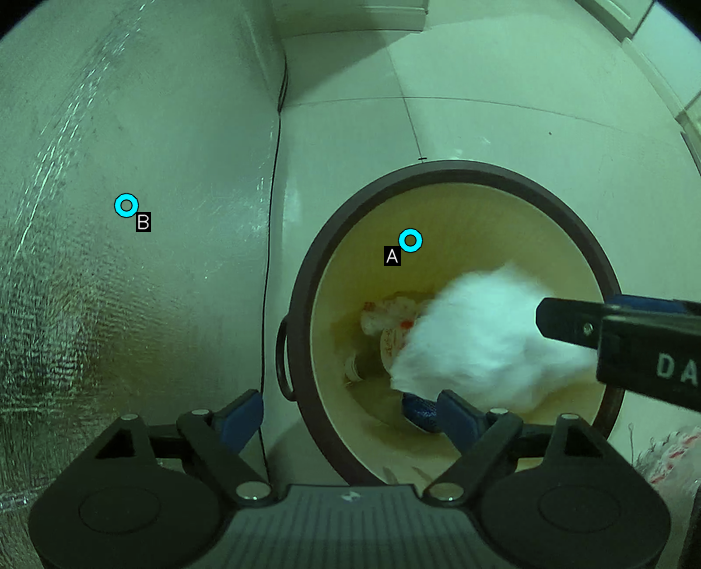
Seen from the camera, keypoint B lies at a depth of 15 cm.
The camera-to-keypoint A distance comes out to 28 cm.
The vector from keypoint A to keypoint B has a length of 22 cm.
